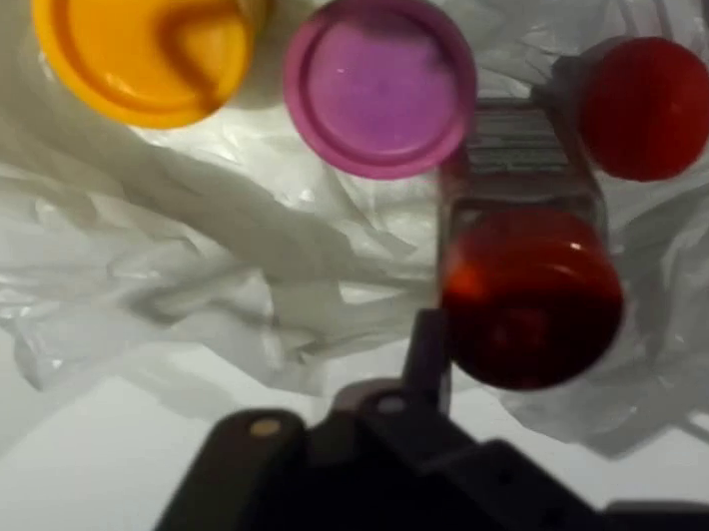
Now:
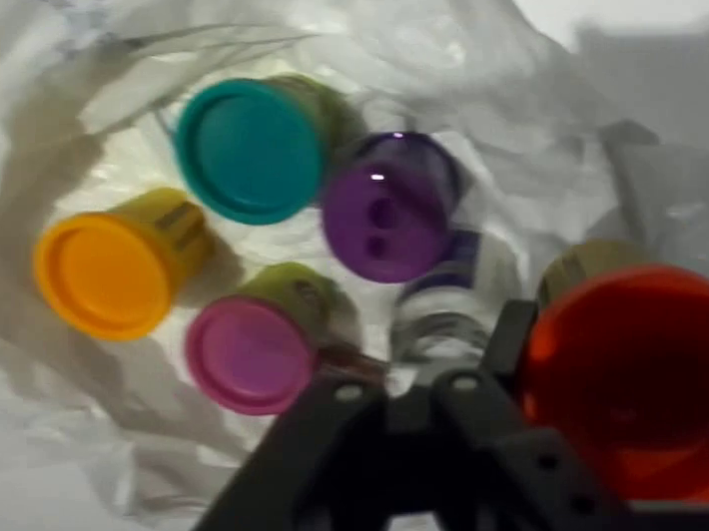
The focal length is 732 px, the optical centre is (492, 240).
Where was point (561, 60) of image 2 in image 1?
out of view
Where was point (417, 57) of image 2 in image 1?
out of view
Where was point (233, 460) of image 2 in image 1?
[385, 290]
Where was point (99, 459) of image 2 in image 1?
[225, 311]
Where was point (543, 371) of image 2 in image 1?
moved
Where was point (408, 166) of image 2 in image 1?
out of view
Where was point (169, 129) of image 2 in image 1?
out of view
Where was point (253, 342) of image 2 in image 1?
[377, 67]
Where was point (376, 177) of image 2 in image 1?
out of view
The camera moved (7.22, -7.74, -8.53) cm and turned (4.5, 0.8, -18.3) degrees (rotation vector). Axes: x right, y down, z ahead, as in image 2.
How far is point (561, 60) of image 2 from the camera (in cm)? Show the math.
Same point in image 1: out of view, so can't triangulate
Depth ≈ 25.0 cm
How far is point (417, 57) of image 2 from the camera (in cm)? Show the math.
Same point in image 1: out of view, so can't triangulate
Depth ≈ 25.5 cm
